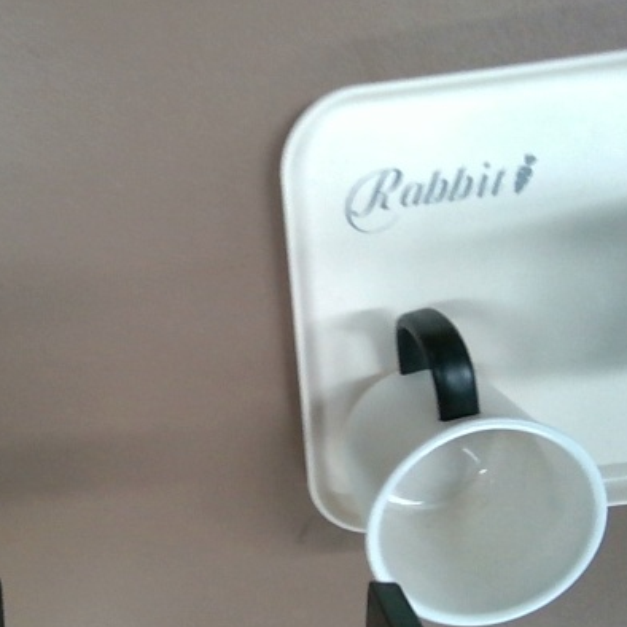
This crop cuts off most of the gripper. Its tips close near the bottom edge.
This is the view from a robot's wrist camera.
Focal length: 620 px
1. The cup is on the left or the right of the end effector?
right
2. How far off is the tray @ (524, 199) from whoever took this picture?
around 284 millimetres
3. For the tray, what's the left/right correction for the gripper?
150 millimetres right
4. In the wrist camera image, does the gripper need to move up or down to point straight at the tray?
up
